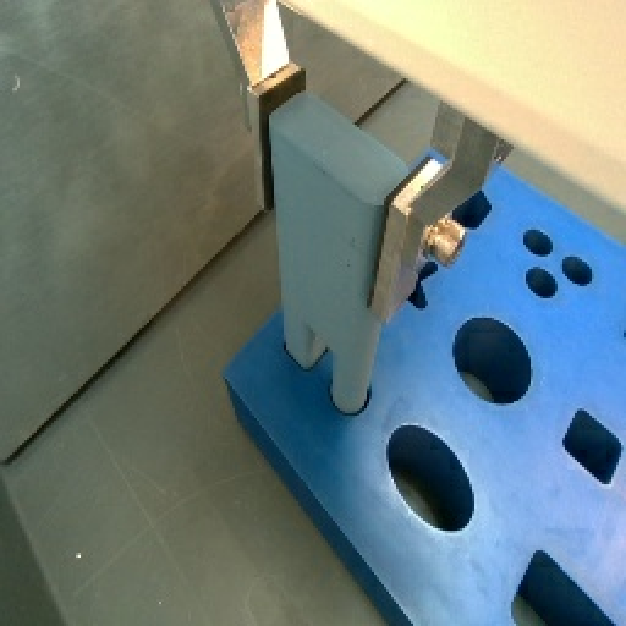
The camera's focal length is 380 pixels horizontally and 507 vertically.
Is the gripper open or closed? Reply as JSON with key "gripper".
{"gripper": "closed on an object"}
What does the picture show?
A metal gripper holds a grey two-pronged piece with its prongs in the holes of a blue board that has variously shaped cutouts.
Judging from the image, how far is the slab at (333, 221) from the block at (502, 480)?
0.138 metres
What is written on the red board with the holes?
The board with the holes is blue, not red, and no writing is visible on it.
